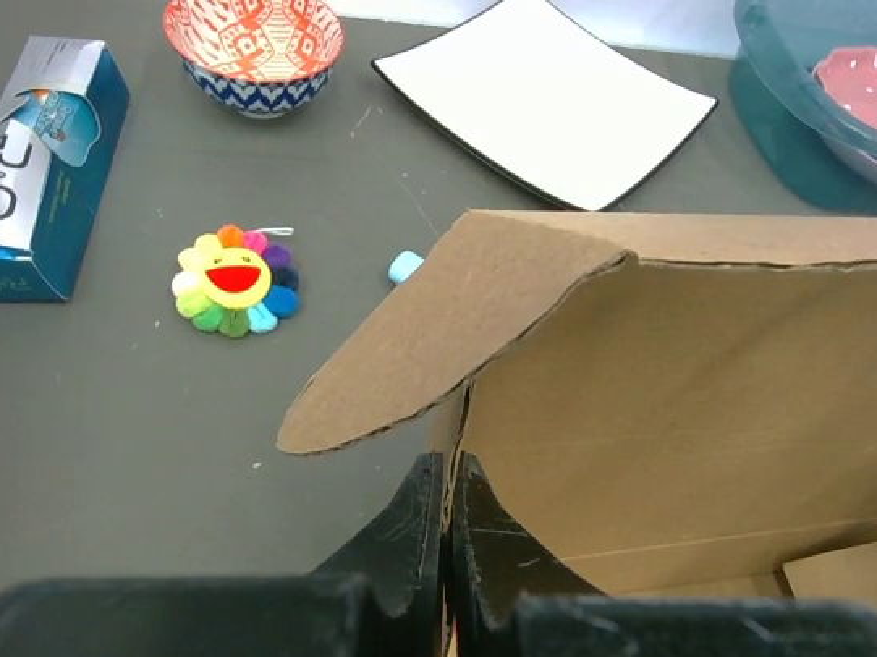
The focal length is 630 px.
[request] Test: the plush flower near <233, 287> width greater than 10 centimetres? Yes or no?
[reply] no
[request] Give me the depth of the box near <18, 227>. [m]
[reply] ~0.321 metres
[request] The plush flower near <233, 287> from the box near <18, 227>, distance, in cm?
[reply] ~10.9 centimetres
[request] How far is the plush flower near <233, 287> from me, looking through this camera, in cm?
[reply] ~36.3 centimetres
